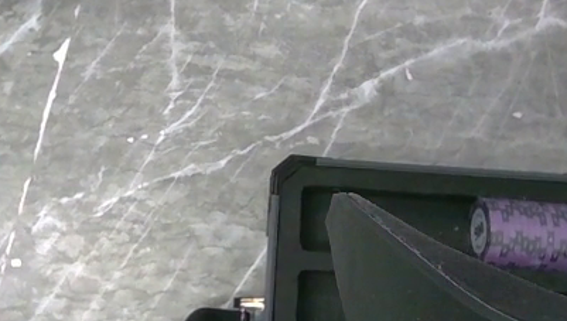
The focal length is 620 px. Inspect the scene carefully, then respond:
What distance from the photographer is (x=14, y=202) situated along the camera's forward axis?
0.430 metres

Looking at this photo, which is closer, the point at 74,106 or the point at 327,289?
the point at 327,289

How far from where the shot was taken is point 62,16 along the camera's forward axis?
463mm

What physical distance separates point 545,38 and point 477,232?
167 millimetres

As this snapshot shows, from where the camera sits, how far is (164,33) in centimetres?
46.3

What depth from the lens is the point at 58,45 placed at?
0.457 metres

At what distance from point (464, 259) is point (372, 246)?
0.020 meters

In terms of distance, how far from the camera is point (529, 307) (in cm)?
8.7

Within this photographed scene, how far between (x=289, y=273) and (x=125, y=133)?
0.163 metres

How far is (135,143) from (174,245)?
0.080m

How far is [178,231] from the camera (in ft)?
1.417

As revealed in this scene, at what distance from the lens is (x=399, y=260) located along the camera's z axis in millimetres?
109

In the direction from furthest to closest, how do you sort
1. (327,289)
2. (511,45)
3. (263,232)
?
(511,45)
(263,232)
(327,289)

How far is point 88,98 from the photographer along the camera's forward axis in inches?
17.71

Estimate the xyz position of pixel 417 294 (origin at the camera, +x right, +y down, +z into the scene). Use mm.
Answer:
(20, 21, 103)

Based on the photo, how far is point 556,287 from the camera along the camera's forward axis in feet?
1.267

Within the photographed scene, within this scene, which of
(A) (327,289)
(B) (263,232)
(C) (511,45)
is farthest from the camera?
(C) (511,45)

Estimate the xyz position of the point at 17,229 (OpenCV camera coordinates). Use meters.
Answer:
(-0.195, 0.052, 0.426)

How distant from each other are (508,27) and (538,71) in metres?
0.038

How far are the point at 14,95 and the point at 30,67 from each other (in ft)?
0.084

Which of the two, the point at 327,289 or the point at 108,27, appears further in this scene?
the point at 108,27

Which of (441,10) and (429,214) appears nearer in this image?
(429,214)

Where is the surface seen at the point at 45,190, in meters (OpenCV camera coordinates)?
(-0.176, 0.022, 0.433)
